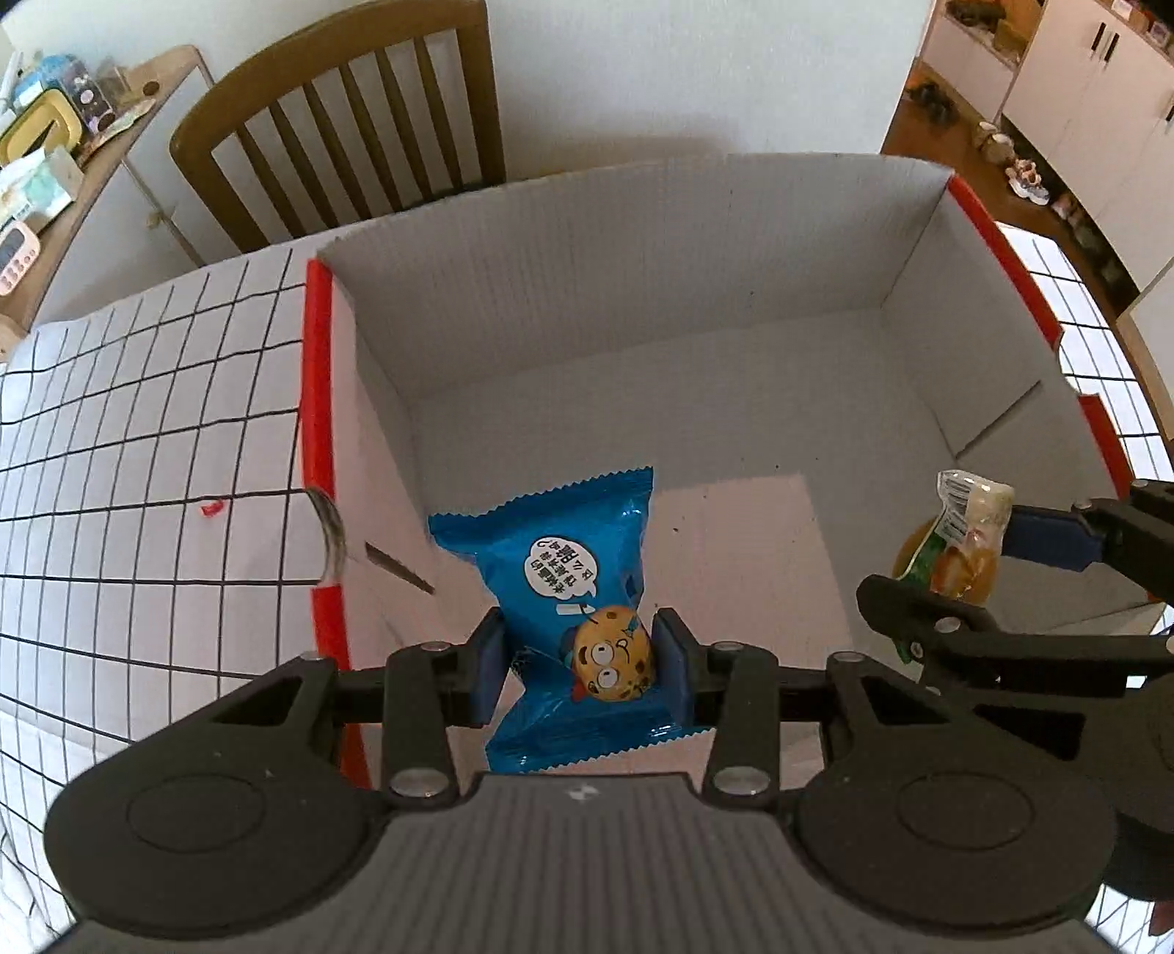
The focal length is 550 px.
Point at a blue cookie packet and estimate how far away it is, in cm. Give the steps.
Position in the image: (556, 558)
Edge pixels: (539, 493), (600, 755)
Apparent size = sqrt((600 - 539)^2 + (755 - 493)^2) = 269 px
True size: about 7.1 cm
Depth = focal length * true size / apparent size = 550 * 7.1 / 269 = 14.5 cm
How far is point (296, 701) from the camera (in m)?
0.074
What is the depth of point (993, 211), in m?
1.359
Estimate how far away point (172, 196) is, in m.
0.531
